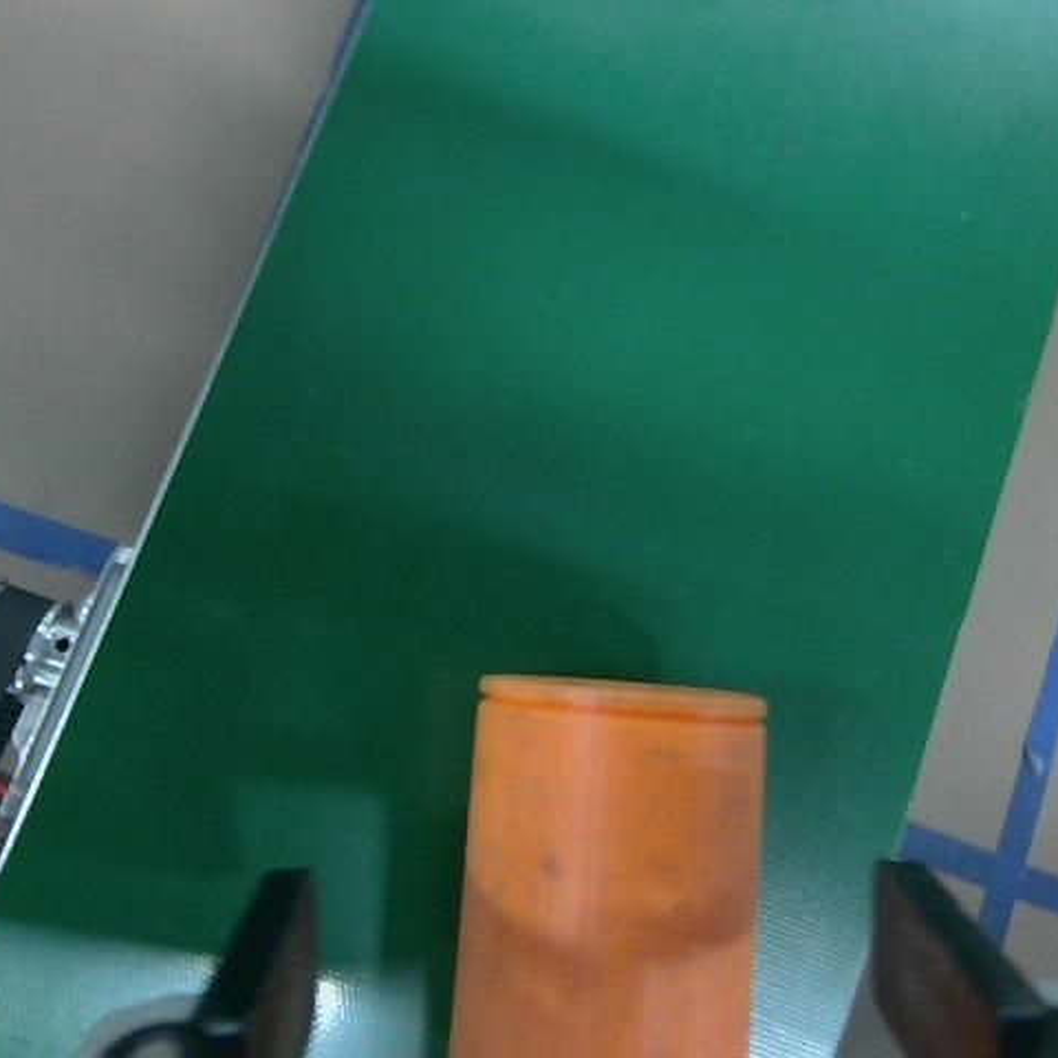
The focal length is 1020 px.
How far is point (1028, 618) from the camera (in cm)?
28.7
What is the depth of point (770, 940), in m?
0.184
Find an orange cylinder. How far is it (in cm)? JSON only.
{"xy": [618, 792], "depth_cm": 14.9}
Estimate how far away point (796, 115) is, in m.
0.201
